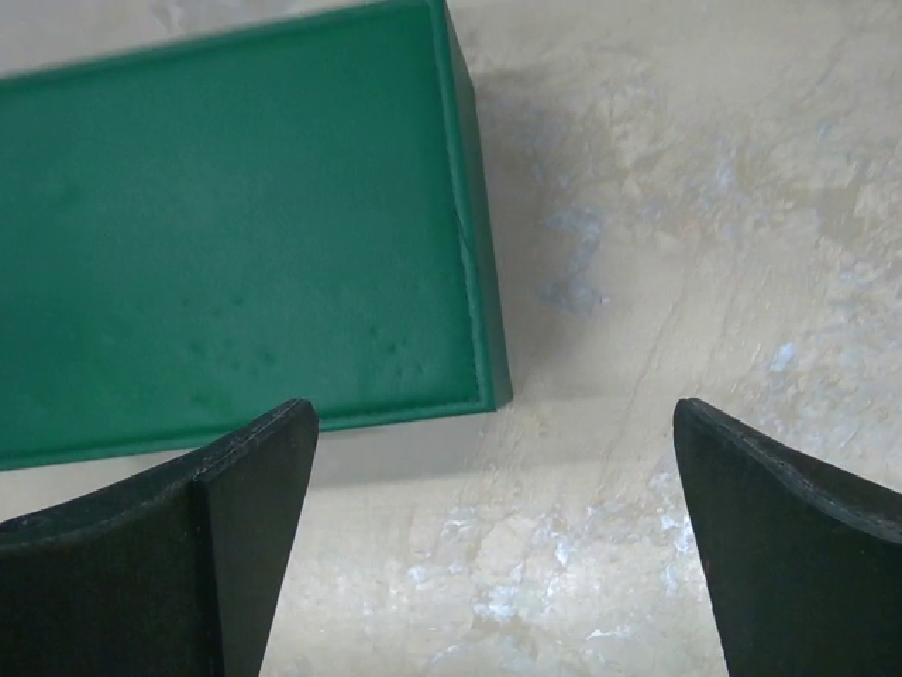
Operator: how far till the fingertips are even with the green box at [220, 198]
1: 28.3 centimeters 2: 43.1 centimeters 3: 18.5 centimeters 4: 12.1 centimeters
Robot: 4: 12.1 centimeters
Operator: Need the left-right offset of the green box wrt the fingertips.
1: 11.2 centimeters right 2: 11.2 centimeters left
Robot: 2: 11.2 centimeters left
